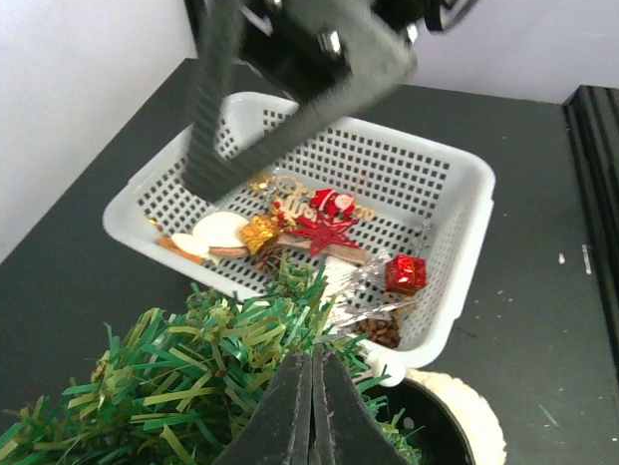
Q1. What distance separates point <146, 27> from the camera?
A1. Somewhere near 0.664 m.

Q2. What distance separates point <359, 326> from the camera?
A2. Somewhere near 0.390 m.

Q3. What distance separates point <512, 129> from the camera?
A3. Somewhere near 0.623 m.

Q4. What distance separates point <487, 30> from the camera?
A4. Somewhere near 0.668 m.

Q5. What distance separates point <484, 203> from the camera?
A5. Somewhere near 0.389 m.

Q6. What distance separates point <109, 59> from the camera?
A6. Somewhere near 0.596 m.

